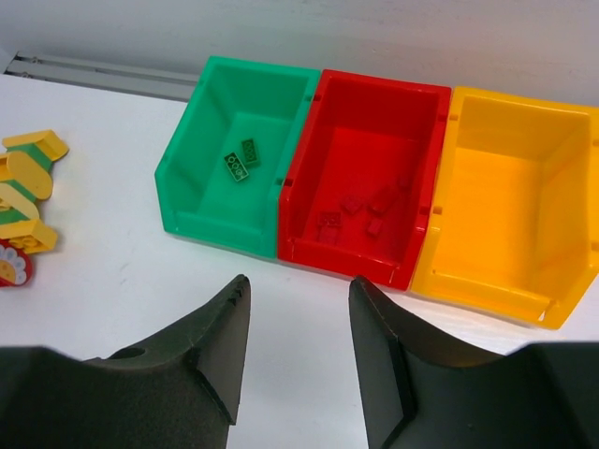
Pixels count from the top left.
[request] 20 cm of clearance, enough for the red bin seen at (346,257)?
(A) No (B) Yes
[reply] (B)
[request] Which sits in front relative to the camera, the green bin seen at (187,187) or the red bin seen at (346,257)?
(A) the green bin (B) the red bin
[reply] (B)
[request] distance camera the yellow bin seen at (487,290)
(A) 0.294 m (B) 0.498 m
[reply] (A)
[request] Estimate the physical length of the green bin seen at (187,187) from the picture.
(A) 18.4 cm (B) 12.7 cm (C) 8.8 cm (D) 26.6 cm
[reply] (A)
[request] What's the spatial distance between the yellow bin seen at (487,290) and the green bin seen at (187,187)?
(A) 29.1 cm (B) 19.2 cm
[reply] (A)
